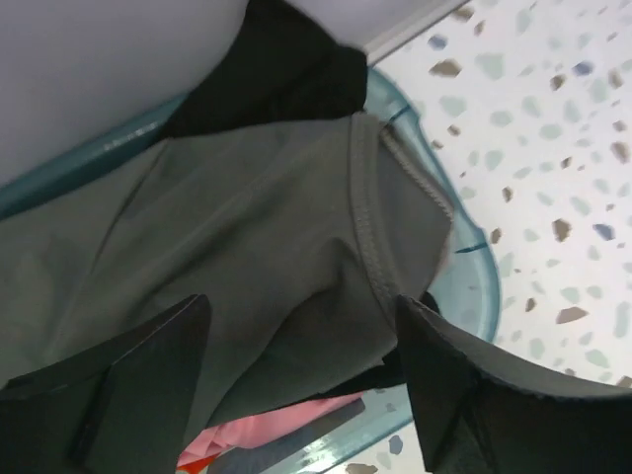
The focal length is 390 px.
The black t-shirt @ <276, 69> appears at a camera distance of 22 centimetres.
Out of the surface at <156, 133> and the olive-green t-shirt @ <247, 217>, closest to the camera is the olive-green t-shirt @ <247, 217>.
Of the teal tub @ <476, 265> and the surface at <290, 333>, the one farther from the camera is the teal tub @ <476, 265>.
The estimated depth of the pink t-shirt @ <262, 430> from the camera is 25 centimetres.
